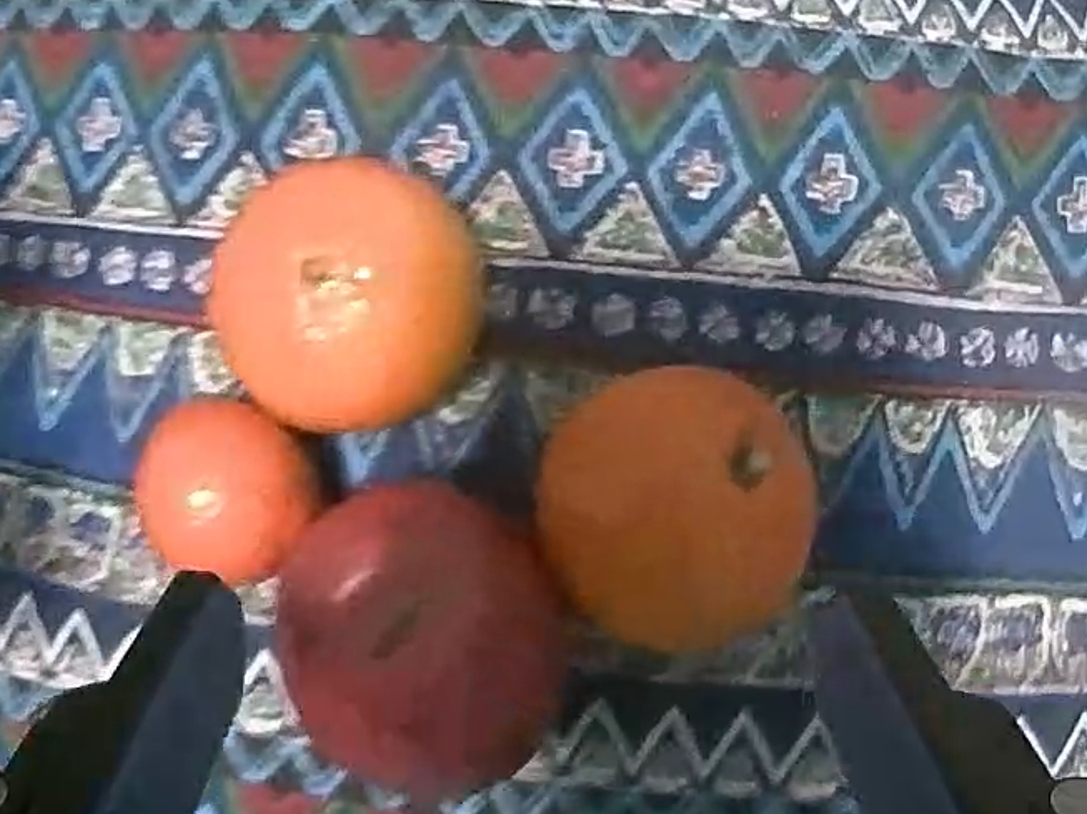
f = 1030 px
From the camera's view, a person staring at the red apple seen at (416,615) hears 'look at the orange seen at (675,503)'. Which way do they turn, left or right?
(A) left (B) right
B
If the camera photo were rotated 360 degrees, which side of the orange seen at (675,503) would the red apple seen at (416,615) appear on: left or right?
(A) left (B) right
A
